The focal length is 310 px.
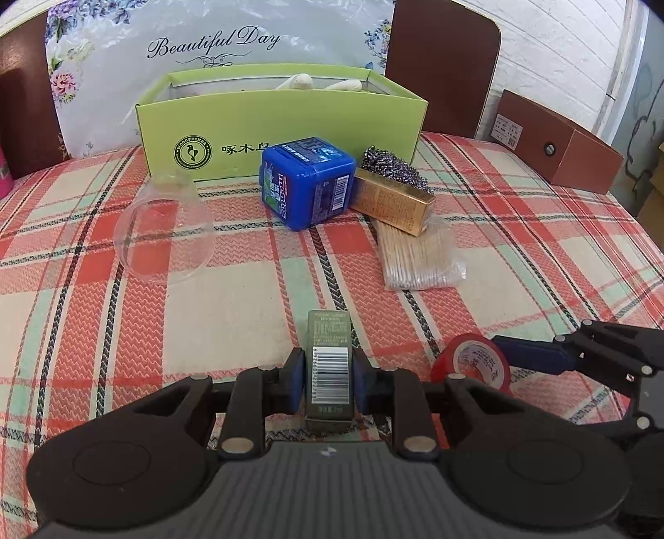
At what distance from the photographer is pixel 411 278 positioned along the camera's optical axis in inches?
8.42

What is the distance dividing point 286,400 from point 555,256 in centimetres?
33.6

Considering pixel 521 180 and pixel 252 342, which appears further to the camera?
pixel 521 180

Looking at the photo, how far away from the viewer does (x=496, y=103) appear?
1.545ft

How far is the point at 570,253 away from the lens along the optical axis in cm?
29.1

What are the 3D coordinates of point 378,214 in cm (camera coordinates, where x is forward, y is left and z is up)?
(25.4, -4.2, 5.6)

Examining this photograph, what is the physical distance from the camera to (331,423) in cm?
12.1

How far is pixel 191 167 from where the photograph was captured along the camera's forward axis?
26.1cm

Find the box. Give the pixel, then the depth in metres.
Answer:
[328,373], 0.131 metres

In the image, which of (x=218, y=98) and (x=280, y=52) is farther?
(x=280, y=52)

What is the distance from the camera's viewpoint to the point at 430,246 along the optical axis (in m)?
0.237

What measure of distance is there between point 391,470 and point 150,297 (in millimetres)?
189

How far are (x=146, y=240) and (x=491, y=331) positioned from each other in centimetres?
27.5

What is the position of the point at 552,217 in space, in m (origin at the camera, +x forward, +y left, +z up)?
(0.337, -0.309, 0.087)

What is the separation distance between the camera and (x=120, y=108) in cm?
30.5

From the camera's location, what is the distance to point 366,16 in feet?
0.999

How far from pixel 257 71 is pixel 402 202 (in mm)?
276
